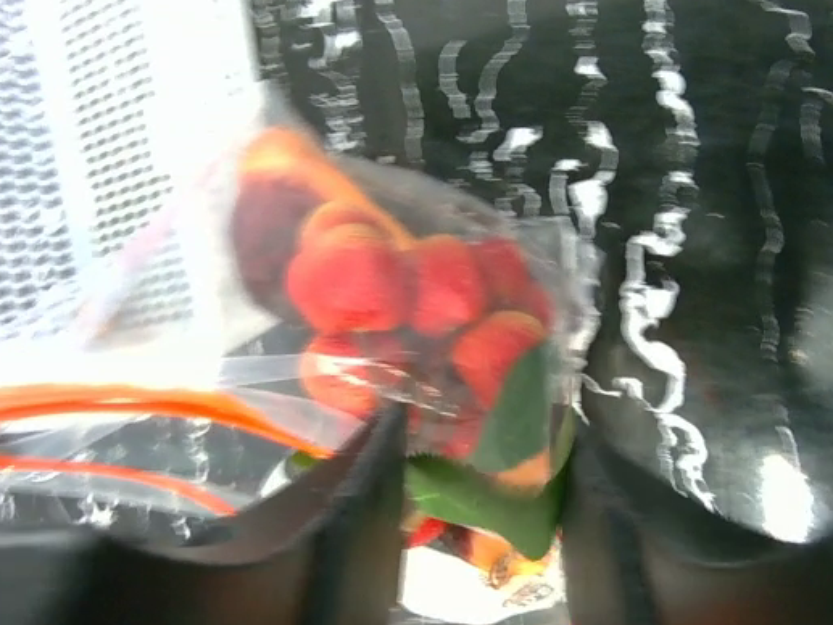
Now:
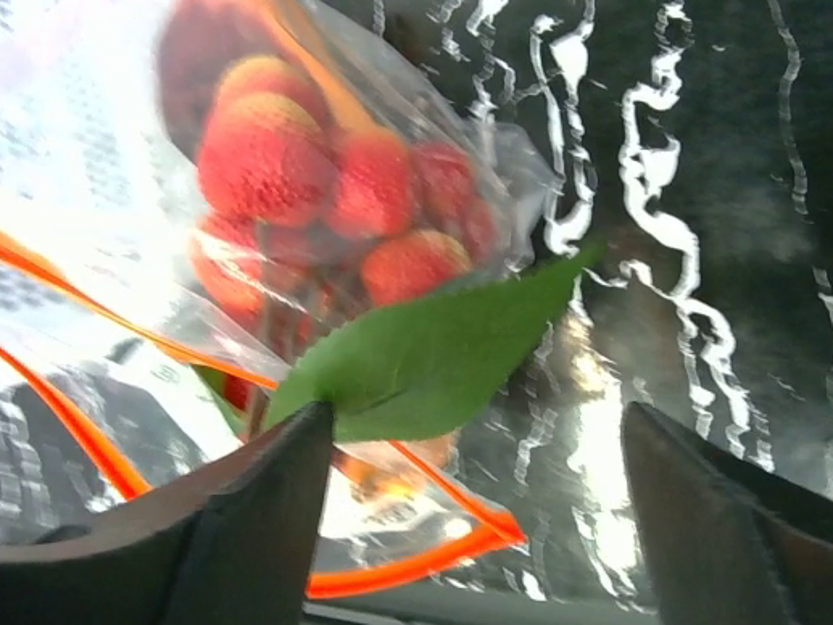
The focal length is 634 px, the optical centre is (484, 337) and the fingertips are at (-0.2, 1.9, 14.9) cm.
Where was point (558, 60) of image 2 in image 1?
[576, 197]
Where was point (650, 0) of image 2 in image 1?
[662, 164]
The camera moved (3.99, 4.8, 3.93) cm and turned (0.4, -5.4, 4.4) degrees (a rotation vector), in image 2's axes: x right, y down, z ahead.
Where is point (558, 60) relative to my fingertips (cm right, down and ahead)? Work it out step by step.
Match in image 1: (576, 197)
Lens distortion: small
Without the rotation = (576, 197) rotated by (-0.4, 5.4, -4.4) degrees = (627, 190)
Parallax in y = 190 - 60 = 130 px
Pixels from centre = 190 - 337 = -147 px
Depth = (focal length * move down - pixels from centre * move ahead) / parallax = (634 * 4.8 - (-147) * 3.93) / 130 = (3043.2 - (-577.71)) / 130 = 3620.91 / 130 = 27.9 cm
Right of the camera = (x - centre x) * depth / focal length = (558 - 484) * 27.9 / 634 = 3.3 cm
Down from the camera = (y - centre y) * depth / focal length = (60 - 337) * 27.9 / 634 = -12.2 cm
From the fingertips = (right, down, depth) - fingertips = (3.3, -12.2, 27.9) - (-0.2, 1.9, 14.9) = (3.5, -14.1, 13.0) cm
Is that point where the fingertips would close? no
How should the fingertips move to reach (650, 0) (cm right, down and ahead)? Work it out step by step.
Match in image 1: (662, 164)
Lens distortion: small
Without the rotation = (662, 164) rotated by (-0.4, 5.4, -4.4) degrees = (714, 148)
Parallax in y = 148 - 0 = 148 px
Pixels from centre = 148 - 337 = -189 px
Depth = (focal length * move down - pixels from centre * move ahead) / parallax = (634 * 4.8 - (-189) * 3.93) / 148 = (3043.2 - (-742.77)) / 148 = 3785.97 / 148 = 25.6 cm
Right of the camera = (x - centre x) * depth / focal length = (650 - 484) * 25.6 / 634 = 6.7 cm
Down from the camera = (y - centre y) * depth / focal length = (0 - 337) * 25.6 / 634 = -13.6 cm
From the fingertips = (right, down, depth) - fingertips = (6.7, -13.6, 25.6) - (-0.2, 1.9, 14.9) = (6.9, -15.5, 10.7) cm
Is that point where the fingertips would close? no
